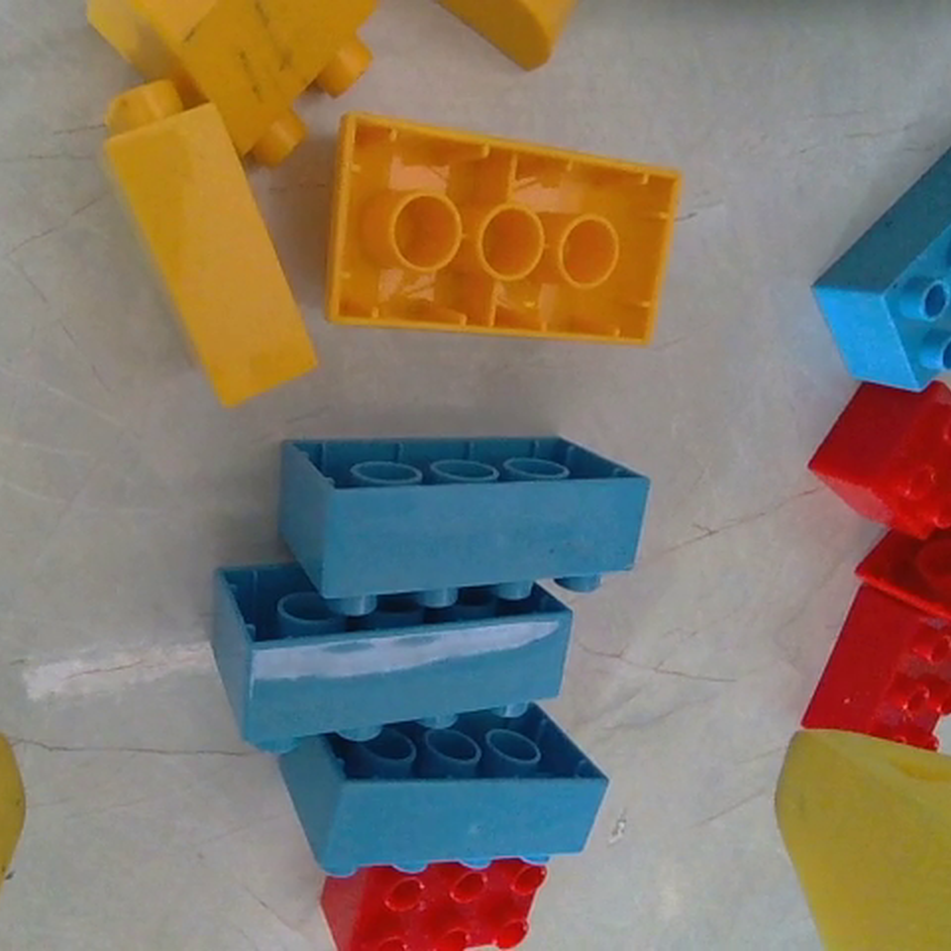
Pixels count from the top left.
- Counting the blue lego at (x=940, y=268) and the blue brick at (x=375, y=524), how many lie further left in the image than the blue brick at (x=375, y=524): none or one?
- none
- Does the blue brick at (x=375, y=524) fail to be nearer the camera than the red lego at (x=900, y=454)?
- no
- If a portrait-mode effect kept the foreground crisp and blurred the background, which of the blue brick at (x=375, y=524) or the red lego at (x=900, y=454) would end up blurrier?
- the red lego
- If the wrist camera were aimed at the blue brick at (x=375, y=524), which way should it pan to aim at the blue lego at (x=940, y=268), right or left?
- right
